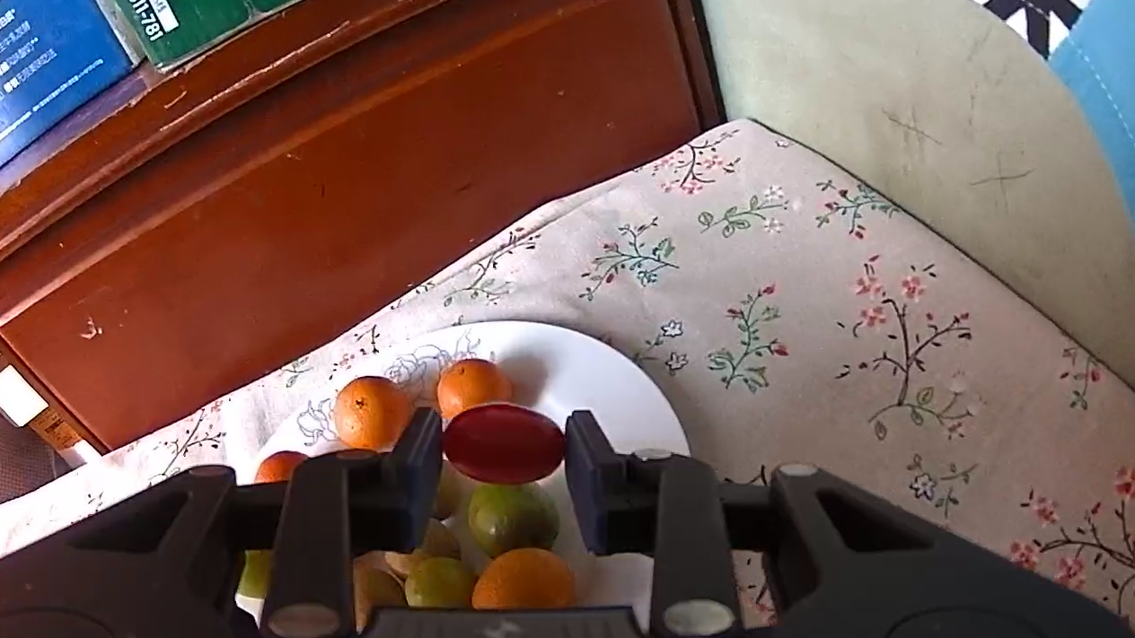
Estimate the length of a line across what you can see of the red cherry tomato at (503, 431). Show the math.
Physical span ≈ 1.7 cm
Opposite edges: (502, 483), (505, 403)
Apparent span = √((505 − 502)² + (483 − 403)²) = 80 px
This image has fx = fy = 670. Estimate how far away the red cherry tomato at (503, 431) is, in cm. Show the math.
Depth = focal length × physical span / apparent span = 670 × 1.7 / 80 = 14.2 cm
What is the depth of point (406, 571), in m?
0.207
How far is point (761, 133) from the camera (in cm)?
33.5
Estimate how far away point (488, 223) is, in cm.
36.8
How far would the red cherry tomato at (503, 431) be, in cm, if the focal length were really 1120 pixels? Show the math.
Depth = focal length × physical span / apparent span = 1120 × 1.7 / 80 = 23.8 cm
